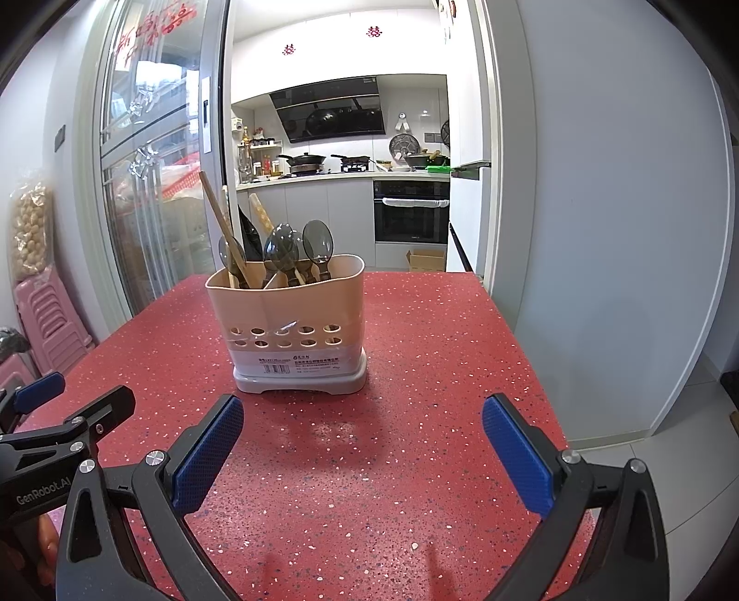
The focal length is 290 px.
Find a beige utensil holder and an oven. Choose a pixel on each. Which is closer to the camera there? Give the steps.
Beige utensil holder: at (299, 336), depth: about 27.1 cm
Oven: at (411, 209), depth: about 188.8 cm
Compare the depths: 27.1 < 188.8
Answer: beige utensil holder
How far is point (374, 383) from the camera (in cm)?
32.0
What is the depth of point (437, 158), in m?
1.761
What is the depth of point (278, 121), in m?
2.113
